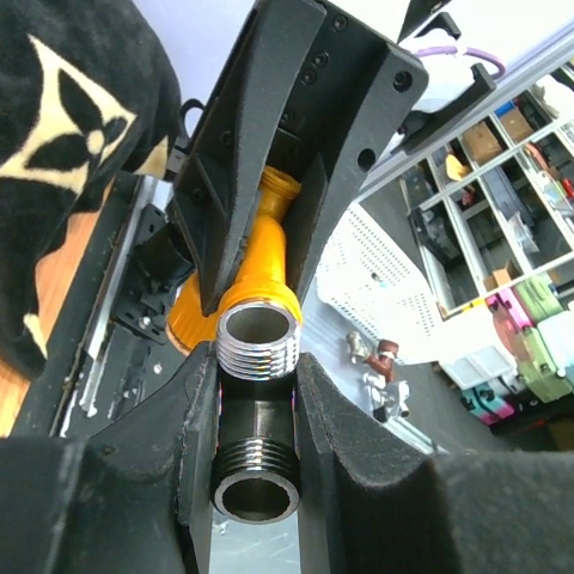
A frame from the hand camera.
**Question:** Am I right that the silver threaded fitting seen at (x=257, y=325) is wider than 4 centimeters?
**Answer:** No.

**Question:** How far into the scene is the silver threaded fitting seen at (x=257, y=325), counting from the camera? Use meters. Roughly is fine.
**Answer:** 0.14

